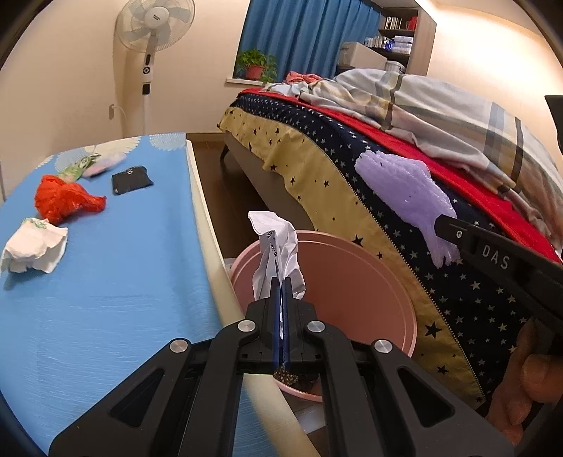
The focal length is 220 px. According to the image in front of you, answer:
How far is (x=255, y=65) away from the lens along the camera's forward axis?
1.401m

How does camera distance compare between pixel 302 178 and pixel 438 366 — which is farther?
pixel 302 178

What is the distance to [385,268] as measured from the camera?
0.309 meters

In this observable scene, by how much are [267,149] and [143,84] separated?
99.2 cm

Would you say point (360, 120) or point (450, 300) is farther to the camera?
point (360, 120)

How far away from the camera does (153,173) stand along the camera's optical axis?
0.326 metres

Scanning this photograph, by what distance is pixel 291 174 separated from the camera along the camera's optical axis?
0.511 m

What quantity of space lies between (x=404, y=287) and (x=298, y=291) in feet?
0.762

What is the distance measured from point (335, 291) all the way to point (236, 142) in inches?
32.17

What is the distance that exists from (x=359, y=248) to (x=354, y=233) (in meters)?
0.031

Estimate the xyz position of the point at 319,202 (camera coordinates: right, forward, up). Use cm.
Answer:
(7.7, 43.5, 5.5)

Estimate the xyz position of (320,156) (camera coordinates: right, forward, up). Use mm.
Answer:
(78, 417, 147)

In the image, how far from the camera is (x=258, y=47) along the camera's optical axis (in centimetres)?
157.8

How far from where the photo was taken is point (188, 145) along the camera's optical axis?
0.477 meters

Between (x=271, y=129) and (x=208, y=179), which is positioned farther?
(x=208, y=179)

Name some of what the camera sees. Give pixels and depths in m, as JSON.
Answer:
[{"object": "crumpled paper", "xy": [278, 251], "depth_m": 0.134}]

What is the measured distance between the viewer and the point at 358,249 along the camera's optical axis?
1.102 ft

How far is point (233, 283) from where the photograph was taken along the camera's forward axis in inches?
9.91
